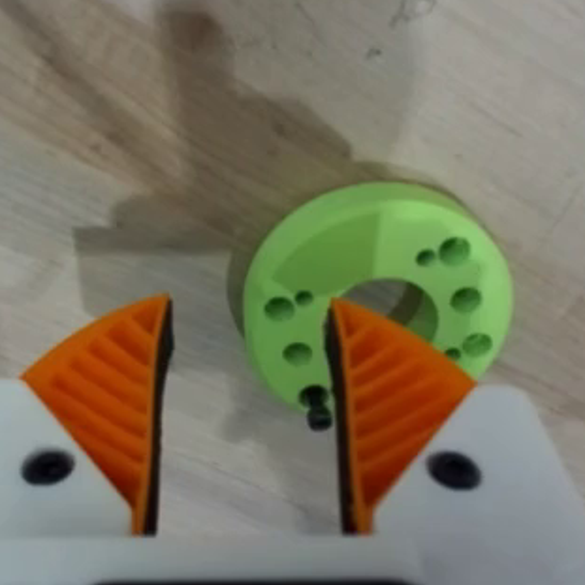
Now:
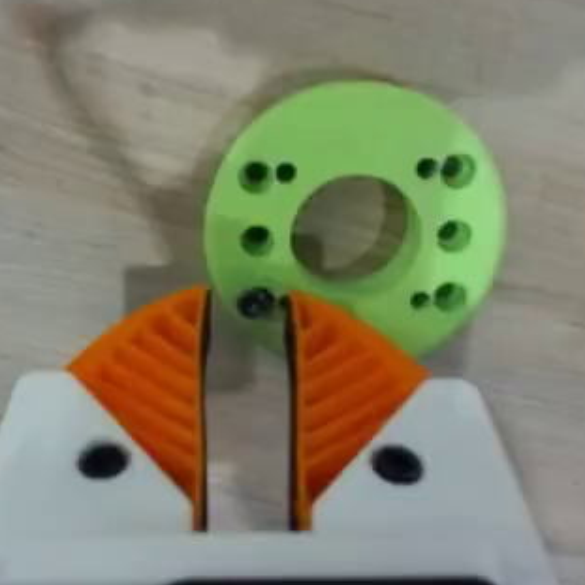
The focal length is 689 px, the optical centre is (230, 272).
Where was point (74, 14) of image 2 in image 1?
[238, 38]
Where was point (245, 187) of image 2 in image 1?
moved
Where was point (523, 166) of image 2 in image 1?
[568, 284]
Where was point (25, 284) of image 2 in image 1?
[99, 267]
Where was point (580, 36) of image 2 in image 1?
out of view
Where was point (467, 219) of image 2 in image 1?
moved
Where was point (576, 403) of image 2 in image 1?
hidden
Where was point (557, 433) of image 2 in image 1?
hidden
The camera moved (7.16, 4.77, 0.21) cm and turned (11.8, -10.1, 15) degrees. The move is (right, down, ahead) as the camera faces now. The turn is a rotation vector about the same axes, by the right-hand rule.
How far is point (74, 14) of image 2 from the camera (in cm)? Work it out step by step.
In image 1: (238, 38)
Lens distortion: small
Corrected for the turn = (238, 38) rotated by (-11.8, 10.1, -15) degrees = (316, 175)
Shift in x = 316 - 74 = 242 px
Pixels from centre = 316 - 230 = 86 px
Depth = (focal length * move right - pixels from centre * move ahead) / shift = (689 * 7.16 - 86 * 0.21) / 242 = (4933.24 - 18.06) / 242 = 4915.18 / 242 = 20.3 cm
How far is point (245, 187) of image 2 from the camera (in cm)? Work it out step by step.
In image 1: it moved, so can't triangulate
Estimated depth ~ 20.8 cm
